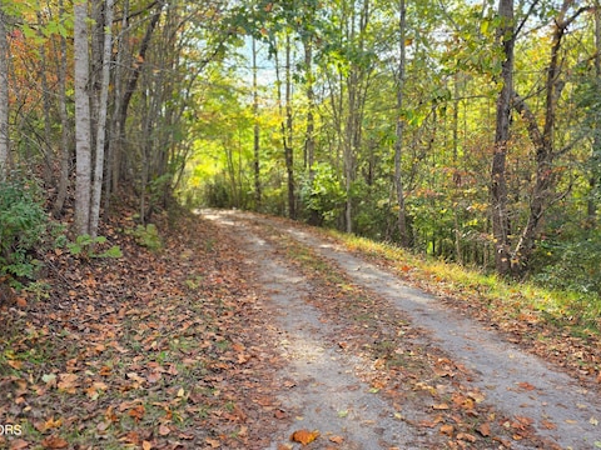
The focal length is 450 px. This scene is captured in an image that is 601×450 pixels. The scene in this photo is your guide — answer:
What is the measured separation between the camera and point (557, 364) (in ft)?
16.9

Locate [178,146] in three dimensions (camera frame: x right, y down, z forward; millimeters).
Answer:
(-3842, -2476, 14396)

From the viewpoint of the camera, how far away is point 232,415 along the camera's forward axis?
4.12 meters

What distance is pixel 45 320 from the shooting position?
5.25 metres

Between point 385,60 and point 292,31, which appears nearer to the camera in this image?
point 292,31

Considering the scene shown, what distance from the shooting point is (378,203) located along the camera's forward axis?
58.9 ft

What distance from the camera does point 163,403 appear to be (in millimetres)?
4164

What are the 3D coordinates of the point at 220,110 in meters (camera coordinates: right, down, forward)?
(-2.82, -4.09, 16.16)

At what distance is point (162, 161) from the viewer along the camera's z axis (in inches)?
561

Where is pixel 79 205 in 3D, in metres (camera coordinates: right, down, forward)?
(-3.82, -0.34, 8.00)

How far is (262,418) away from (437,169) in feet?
38.7

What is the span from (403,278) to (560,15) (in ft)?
22.3

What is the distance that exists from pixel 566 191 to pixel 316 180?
412 inches

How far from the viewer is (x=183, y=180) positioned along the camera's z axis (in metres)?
24.9

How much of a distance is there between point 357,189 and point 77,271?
41.8 feet

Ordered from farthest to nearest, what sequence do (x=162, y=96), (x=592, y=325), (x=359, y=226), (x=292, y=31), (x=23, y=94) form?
1. (x=359, y=226)
2. (x=162, y=96)
3. (x=23, y=94)
4. (x=292, y=31)
5. (x=592, y=325)

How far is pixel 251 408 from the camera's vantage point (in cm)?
429

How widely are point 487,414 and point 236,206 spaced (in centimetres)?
2314

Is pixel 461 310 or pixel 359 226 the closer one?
pixel 461 310

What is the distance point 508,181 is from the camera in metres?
11.4

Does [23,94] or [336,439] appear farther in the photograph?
[23,94]

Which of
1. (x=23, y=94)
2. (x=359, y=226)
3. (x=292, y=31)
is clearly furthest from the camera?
(x=359, y=226)

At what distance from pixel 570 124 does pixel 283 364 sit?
1011 centimetres
